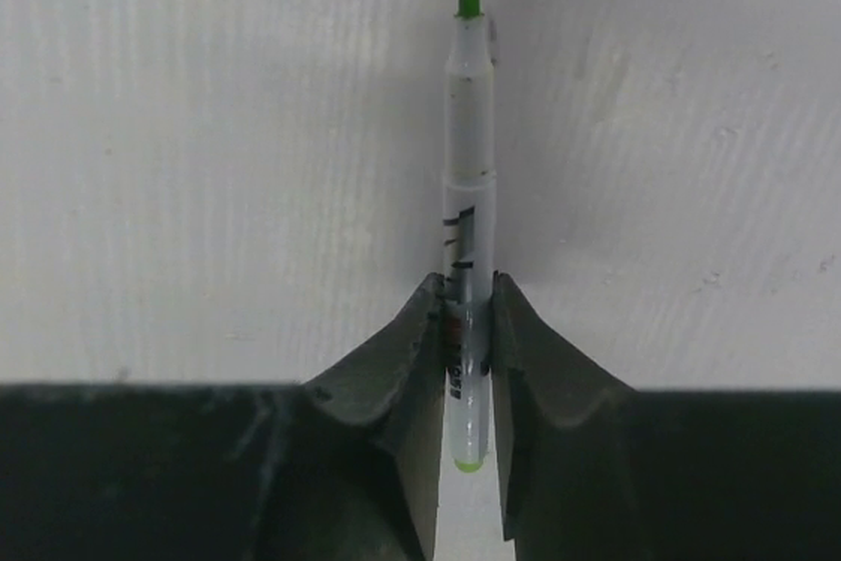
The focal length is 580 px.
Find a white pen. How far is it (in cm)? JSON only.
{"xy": [467, 171], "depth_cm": 13.0}
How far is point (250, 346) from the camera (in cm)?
16.4
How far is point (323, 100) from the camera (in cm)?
13.7
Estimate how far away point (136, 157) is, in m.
0.142
